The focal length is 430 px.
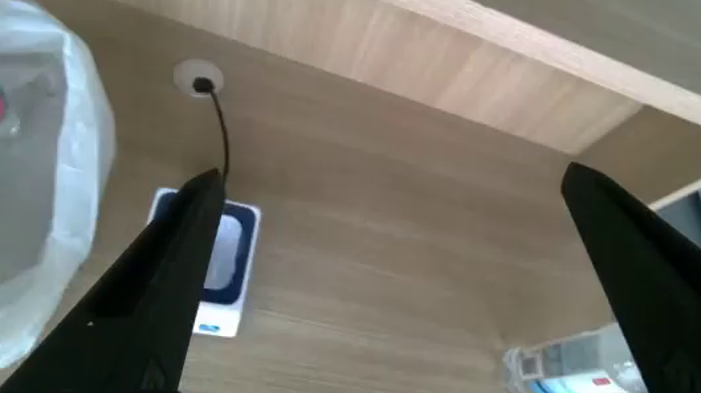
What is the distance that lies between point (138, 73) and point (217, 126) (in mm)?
110

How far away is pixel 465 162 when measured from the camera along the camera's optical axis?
627 mm

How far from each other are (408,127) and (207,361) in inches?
15.35

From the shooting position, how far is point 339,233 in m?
0.507

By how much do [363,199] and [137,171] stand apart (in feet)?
0.841

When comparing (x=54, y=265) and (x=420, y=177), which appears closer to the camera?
(x=54, y=265)

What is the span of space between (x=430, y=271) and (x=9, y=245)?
0.428 meters

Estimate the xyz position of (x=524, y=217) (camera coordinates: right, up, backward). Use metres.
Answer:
(0.251, -0.031, -0.619)

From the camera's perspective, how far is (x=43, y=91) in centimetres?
44.1

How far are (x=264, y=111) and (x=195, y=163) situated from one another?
11.4cm

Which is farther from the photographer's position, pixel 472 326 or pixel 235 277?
pixel 472 326

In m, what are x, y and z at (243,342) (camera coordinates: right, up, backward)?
(-0.103, -0.140, -0.413)

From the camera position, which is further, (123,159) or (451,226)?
(451,226)

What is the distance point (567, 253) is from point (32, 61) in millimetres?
701

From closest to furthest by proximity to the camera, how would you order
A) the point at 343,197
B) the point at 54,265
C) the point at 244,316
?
the point at 54,265
the point at 244,316
the point at 343,197

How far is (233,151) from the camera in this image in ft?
1.656

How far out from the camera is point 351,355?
1.472ft

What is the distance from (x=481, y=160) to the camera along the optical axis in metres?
0.631

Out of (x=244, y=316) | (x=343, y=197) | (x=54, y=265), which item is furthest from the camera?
(x=343, y=197)

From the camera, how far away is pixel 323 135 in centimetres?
56.1

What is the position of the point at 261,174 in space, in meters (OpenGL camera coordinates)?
(-0.103, 0.026, -0.504)

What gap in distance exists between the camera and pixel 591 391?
392mm

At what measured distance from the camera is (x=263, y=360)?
0.412m
